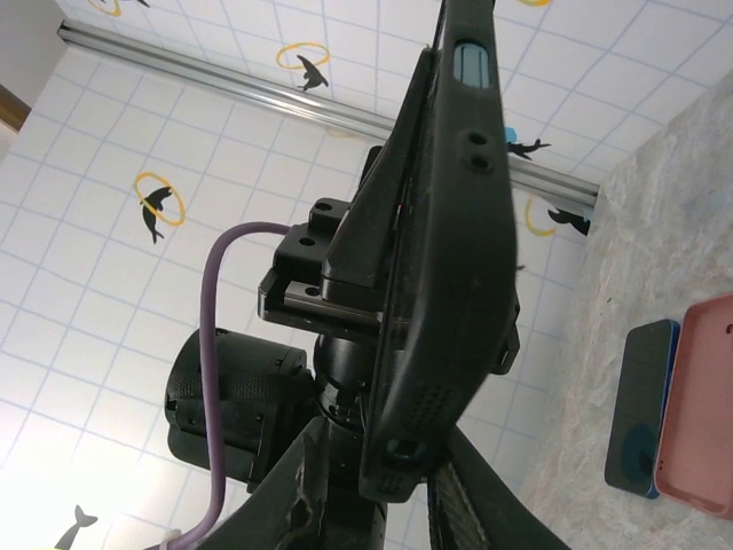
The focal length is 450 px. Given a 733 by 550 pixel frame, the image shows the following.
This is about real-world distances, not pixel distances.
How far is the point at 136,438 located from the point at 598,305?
672mm

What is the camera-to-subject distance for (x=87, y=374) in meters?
0.680

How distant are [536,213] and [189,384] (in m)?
0.656

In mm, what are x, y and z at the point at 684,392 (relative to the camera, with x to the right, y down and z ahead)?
(242, 90, 343)

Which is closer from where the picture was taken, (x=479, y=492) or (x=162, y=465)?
(x=479, y=492)

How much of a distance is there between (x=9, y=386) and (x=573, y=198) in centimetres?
92.9

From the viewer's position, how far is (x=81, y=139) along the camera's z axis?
75.9cm

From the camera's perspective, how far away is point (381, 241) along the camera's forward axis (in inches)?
6.04

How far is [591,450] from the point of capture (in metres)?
0.450

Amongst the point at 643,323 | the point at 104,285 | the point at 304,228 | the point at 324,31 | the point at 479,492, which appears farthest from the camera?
the point at 104,285

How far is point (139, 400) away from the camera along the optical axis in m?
0.674

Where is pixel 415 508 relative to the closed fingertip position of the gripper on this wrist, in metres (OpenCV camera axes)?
(0.062, 0.300, 0.547)

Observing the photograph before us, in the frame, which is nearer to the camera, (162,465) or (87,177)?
(162,465)

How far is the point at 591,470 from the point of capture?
17.28 inches

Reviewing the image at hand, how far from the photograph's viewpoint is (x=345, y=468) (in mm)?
216

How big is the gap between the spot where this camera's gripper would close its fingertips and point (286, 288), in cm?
9.6

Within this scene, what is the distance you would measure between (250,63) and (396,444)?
2.548ft

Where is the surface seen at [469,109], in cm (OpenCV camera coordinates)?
(1.4, -2.4, 6.6)

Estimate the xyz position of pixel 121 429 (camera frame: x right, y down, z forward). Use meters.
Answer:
(-0.373, 0.230, 0.665)

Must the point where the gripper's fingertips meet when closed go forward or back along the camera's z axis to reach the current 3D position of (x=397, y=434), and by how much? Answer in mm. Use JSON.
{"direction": "back", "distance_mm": 27}

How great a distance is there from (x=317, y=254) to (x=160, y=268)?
2.031ft

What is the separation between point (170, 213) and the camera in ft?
2.413

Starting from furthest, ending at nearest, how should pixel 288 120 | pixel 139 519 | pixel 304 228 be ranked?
pixel 288 120
pixel 139 519
pixel 304 228

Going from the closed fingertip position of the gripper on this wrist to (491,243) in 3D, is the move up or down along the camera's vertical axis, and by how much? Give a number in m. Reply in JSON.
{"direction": "up", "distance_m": 0.038}

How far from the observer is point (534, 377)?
68.2 cm

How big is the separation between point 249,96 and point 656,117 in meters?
0.608
